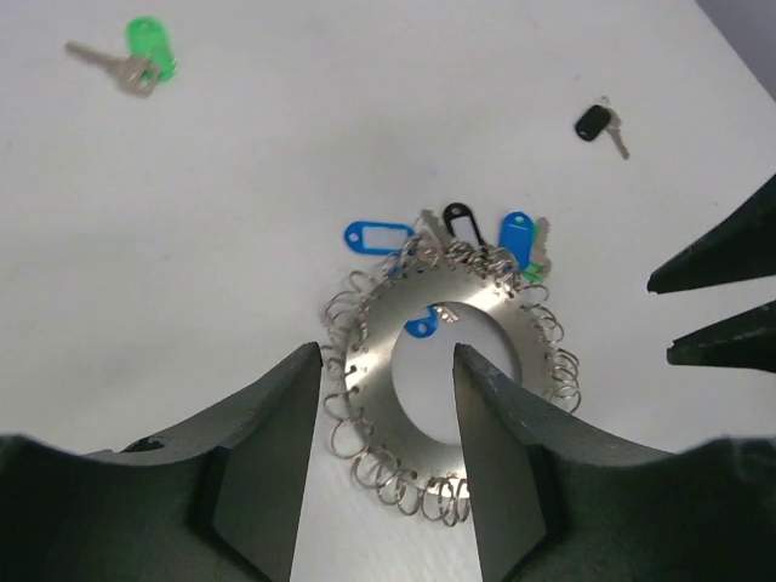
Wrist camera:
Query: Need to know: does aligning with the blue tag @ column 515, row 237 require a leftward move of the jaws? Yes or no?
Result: No
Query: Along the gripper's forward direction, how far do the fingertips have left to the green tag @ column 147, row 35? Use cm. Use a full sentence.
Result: The gripper's remaining advance to be level with the green tag @ column 147, row 35 is 22.9 centimetres.
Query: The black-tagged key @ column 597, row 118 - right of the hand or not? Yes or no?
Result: Yes
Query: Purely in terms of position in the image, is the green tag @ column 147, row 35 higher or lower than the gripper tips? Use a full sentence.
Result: In the image, the green tag @ column 147, row 35 appears higher than the gripper tips.
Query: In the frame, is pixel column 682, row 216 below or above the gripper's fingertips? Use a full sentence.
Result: Pixel column 682, row 216 appears above the gripper's fingertips in the frame.
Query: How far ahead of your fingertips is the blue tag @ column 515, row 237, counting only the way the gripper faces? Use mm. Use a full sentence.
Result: In the pointing direction, the distance still to close between the jaws and the blue tag @ column 515, row 237 is 165 millimetres.
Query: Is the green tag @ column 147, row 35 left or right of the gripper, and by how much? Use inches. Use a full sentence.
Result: The sideways correction needed to align the end effector with the green tag @ column 147, row 35 is 5.9 inches to the left.
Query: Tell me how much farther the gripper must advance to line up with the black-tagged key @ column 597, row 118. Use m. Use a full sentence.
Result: For the fingertips to be even with the black-tagged key @ column 597, row 118, the arm must advance 0.306 metres.
